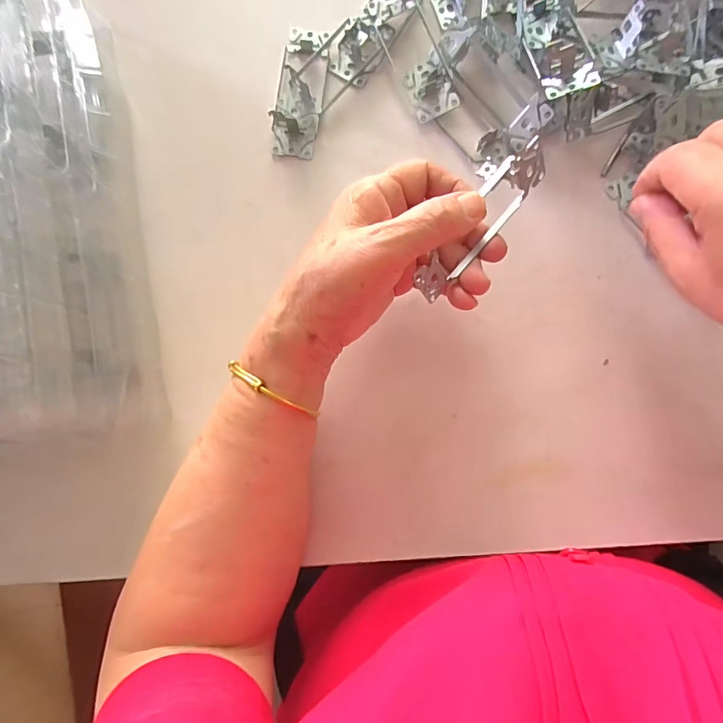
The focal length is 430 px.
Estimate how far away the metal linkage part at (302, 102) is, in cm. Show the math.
Endpoints: (307, 29), (288, 156)
Actual size ≈ 9.9 cm
Size in the image = √((307 - 288)² + (156 - 29)²) = 128 px
Distance from the camera = focal length × actual size / size in the image = 430 × 9.9 / 128 = 33.3 cm
